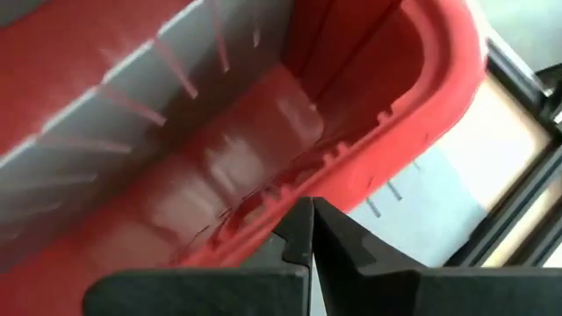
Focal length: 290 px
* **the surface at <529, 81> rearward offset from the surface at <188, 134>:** 5 cm.
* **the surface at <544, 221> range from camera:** 33 cm.
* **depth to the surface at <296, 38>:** 26 cm.
